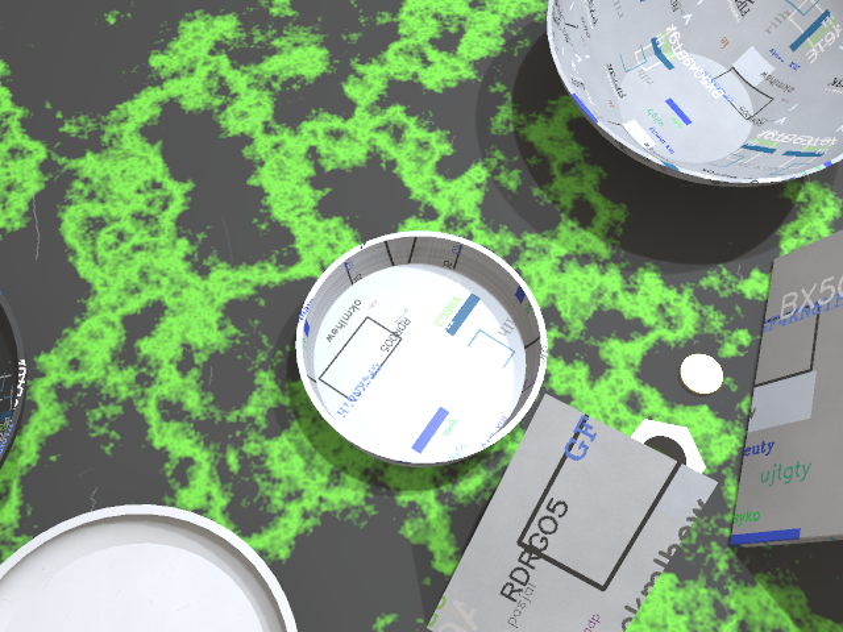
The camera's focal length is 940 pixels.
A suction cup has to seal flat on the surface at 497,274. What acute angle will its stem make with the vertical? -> About 79 deg
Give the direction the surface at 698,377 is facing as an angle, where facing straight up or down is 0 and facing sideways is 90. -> About 0 deg
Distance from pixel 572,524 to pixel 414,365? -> About 4in
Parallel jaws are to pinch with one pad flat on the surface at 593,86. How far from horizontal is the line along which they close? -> About 45 deg
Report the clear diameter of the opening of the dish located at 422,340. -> About 4in
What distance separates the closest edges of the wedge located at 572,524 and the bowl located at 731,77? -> About 5in
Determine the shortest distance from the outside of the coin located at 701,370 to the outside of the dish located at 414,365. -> About 3in
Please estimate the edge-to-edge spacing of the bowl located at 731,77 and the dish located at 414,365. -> About 3in
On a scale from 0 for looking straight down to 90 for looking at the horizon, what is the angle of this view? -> About 25 deg
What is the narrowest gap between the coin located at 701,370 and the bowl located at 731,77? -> About 3in
